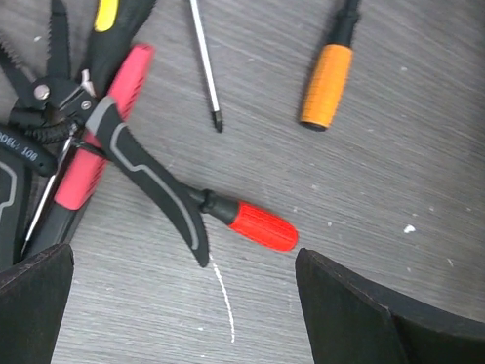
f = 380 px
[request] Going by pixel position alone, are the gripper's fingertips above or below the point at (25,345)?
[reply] In the picture, the gripper's fingertips are above the point at (25,345).
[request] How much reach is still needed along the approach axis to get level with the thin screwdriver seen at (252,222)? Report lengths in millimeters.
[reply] That'd be 71 millimeters.
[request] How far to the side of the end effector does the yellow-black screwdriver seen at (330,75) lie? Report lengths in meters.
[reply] For the yellow-black screwdriver seen at (330,75): 0.095 meters to the right.
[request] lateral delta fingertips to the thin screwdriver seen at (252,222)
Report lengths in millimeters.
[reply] Should be 43 millimeters to the right.
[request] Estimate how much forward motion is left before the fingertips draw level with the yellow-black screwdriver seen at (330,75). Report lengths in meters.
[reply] Roughly 0.146 meters ahead of the tips.
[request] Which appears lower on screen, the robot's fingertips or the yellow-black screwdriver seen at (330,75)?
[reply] The robot's fingertips are lower in the picture.
